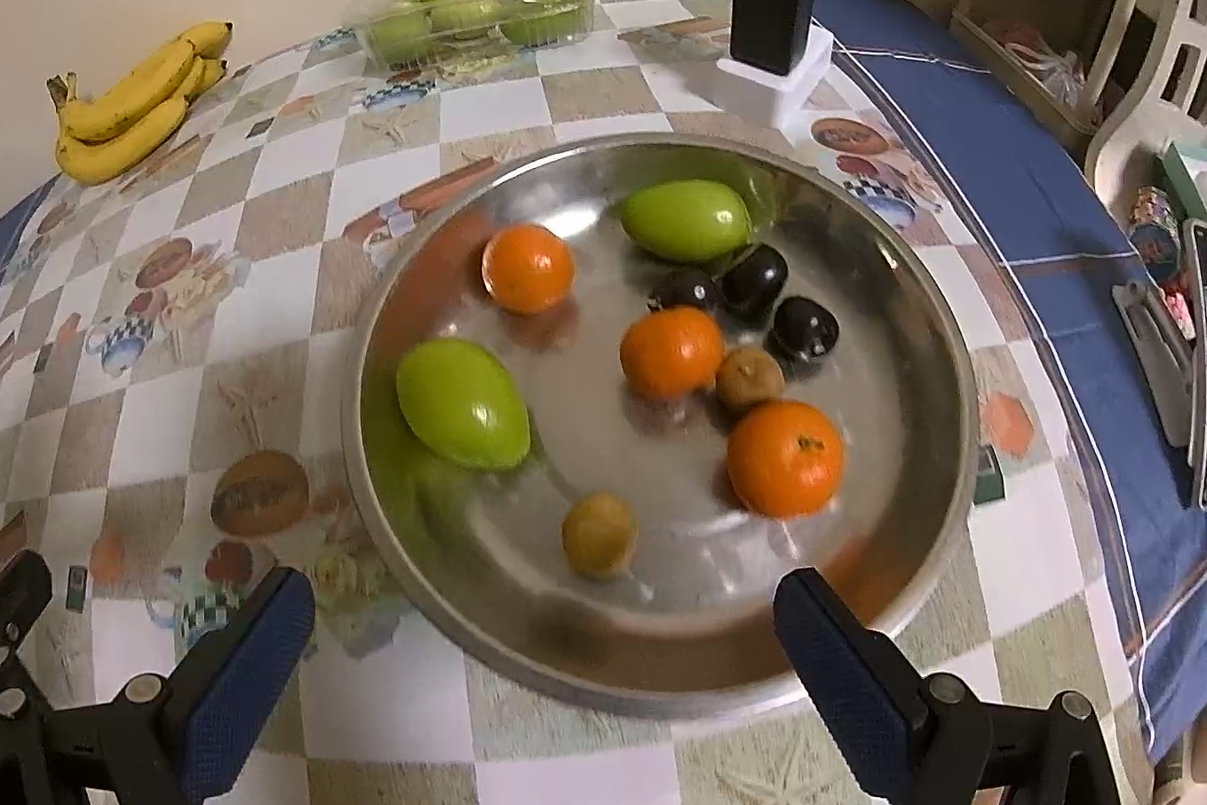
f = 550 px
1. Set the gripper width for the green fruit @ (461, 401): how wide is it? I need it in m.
0.039 metres
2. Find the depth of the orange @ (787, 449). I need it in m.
0.156 metres
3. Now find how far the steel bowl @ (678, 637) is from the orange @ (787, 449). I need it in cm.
7.0 centimetres
